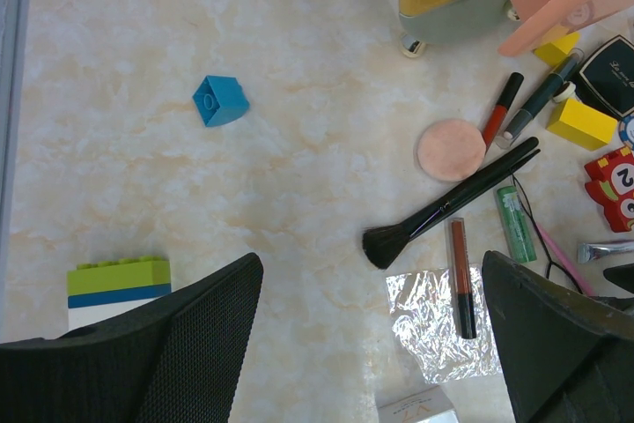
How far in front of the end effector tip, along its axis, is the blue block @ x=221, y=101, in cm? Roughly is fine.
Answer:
19 cm.
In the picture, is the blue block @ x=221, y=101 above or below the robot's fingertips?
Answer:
Above.
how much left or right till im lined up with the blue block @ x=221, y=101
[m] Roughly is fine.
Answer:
Left 0.13 m.
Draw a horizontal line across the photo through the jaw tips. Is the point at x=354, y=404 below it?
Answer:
Yes.
